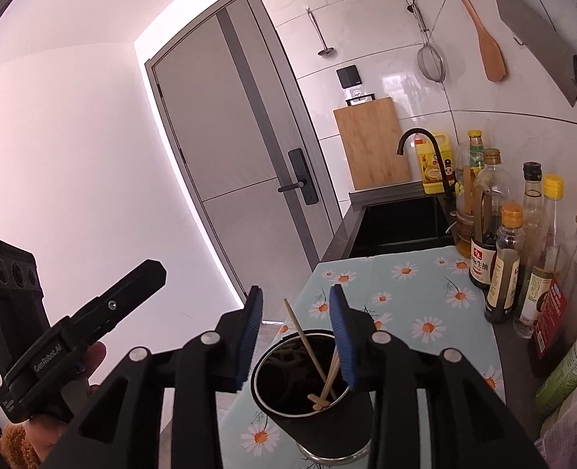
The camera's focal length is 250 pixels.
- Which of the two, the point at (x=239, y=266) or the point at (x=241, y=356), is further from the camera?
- The point at (x=239, y=266)
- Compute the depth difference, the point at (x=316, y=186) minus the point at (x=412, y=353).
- 1077 millimetres
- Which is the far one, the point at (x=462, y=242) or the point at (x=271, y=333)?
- The point at (x=271, y=333)
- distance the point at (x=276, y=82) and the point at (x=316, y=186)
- 541 millimetres
